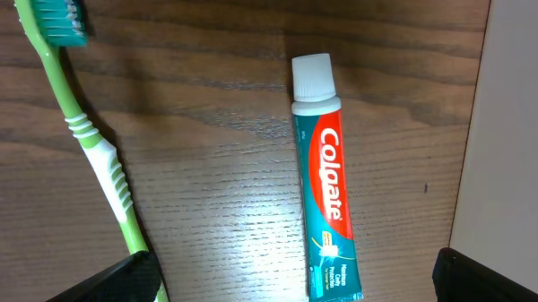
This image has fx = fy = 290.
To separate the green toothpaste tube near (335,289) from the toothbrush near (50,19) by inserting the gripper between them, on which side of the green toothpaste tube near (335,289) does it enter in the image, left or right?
left
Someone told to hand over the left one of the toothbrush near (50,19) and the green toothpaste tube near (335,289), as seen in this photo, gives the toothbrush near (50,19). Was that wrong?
no
